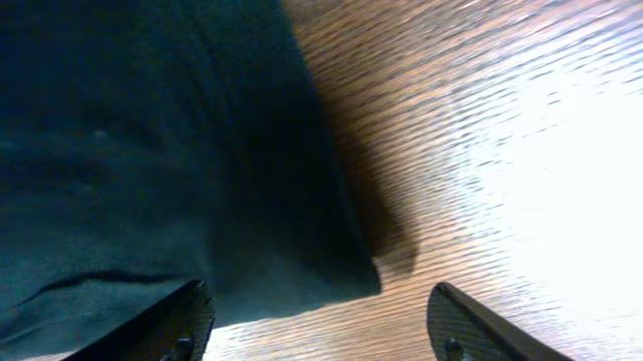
In the end effector's frame, what displacement reaches the black fabric near column 171, row 179, in mm? Format: JSON Use signs: + is right and down and forward.

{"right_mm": -43, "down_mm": -31, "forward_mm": 15}

